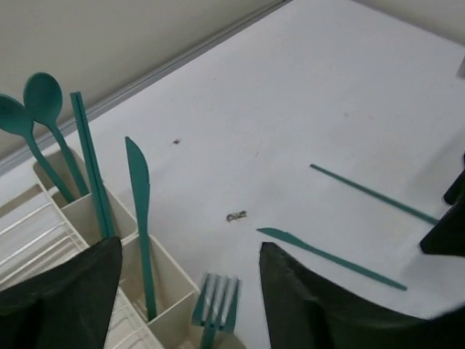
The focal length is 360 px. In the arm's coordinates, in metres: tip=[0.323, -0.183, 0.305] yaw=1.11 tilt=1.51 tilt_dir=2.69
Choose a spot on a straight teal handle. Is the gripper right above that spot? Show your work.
Straight teal handle: pixel (332, 175)
Spot straight below the gripper: (210, 340)
Offset right in the picture ≈ 0.167 m
Offset up in the picture ≈ 0.268 m
Picture right, in the arm's axes = (cos(yaw), sin(yaw)) = (cos(1.11), sin(1.11)) = (0.445, 0.896)
Picture up, in the arm's axes = (-sin(yaw), cos(yaw)) = (-0.896, 0.445)
Move = offset right × picture right + offset up × picture up = 0.167 × (0.445, 0.896) + 0.268 × (-0.896, 0.445) = (-0.166, 0.269) m
Target = tip + move = (0.323, -0.183) + (-0.166, 0.269) = (0.157, 0.086) m
Length of the move = √((-0.166)² + 0.269²) = 0.316 m
Lined up (within 0.02 m)? 0.316 ≥ 0.02, so no
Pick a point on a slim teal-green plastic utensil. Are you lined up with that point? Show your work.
Slim teal-green plastic utensil: pixel (136, 161)
Spot straight below the gripper: (210, 340)
Offset right in the picture ≈ -0.049 m
Offset up in the picture ≈ 0.107 m
Picture right, in the arm's axes = (cos(yaw), sin(yaw)) = (cos(1.11), sin(1.11)) = (0.445, 0.896)
Picture up, in the arm's axes = (-sin(yaw), cos(yaw)) = (-0.896, 0.445)
Move = offset right × picture right + offset up × picture up = -0.049 × (0.445, 0.896) + 0.107 × (-0.896, 0.445) = (-0.118, 0.004) m
Target = tip + move = (0.323, -0.183) + (-0.118, 0.004) = (0.205, -0.179) m
Length of the move = √((-0.118)² + 0.004²) = 0.118 m
Lined up (within 0.02 m)? 0.118 ≥ 0.02, so no
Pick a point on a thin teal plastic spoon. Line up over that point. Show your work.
Thin teal plastic spoon: pixel (5, 111)
Spot straight below the gripper: (210, 340)
Offset right in the picture ≈ -0.168 m
Offset up in the picture ≈ 0.168 m
Picture right, in the arm's axes = (cos(yaw), sin(yaw)) = (cos(1.11), sin(1.11)) = (0.445, 0.896)
Picture up, in the arm's axes = (-sin(yaw), cos(yaw)) = (-0.896, 0.445)
Move = offset right × picture right + offset up × picture up = -0.168 × (0.445, 0.896) + 0.168 × (-0.896, 0.445) = (-0.225, -0.076) m
Target = tip + move = (0.323, -0.183) + (-0.225, -0.076) = (0.098, -0.259) m
Length of the move = √((-0.225)² + (-0.076)²) = 0.237 m
Lined up before the move (within 0.02 m)? 0.237 ≥ 0.02, so no
